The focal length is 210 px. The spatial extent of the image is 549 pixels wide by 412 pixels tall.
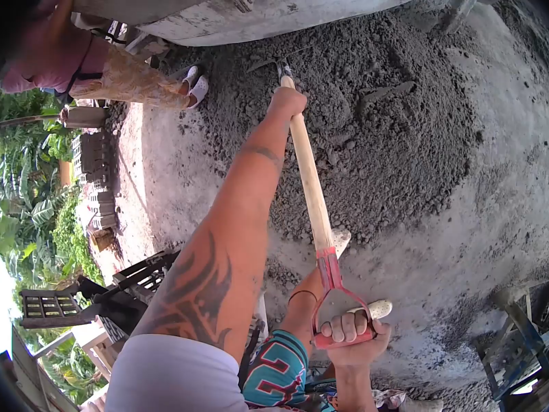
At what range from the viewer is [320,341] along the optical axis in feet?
0.989

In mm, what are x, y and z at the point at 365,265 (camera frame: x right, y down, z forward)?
(481, 316, 1027)

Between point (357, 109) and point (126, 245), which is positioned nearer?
point (357, 109)

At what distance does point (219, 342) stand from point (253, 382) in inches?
16.47

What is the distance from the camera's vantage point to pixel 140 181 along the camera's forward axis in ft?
5.513

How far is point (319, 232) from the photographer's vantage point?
368 mm

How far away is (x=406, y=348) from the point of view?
1.035 metres

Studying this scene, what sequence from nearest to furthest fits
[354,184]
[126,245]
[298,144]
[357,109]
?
[298,144] < [357,109] < [354,184] < [126,245]

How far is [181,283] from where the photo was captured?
0.534 ft

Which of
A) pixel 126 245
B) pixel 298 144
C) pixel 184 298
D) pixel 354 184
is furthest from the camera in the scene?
pixel 126 245

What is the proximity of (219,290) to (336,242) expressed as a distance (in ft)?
2.965

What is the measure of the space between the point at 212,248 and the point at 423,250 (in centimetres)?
111.0

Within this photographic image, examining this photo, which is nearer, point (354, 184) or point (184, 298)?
point (184, 298)

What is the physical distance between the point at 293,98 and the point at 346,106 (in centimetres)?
27.8

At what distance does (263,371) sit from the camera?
415 mm

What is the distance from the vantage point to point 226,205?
235mm

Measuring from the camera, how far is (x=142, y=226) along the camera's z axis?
178.6 centimetres

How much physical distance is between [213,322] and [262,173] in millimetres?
186

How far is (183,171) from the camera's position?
1382mm

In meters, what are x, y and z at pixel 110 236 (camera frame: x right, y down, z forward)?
(-2.259, 0.389, 2.238)

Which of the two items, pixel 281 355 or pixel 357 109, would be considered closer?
pixel 281 355

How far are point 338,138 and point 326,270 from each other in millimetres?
494

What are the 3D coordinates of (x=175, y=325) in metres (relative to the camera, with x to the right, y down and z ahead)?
(-0.075, 0.087, 0.127)
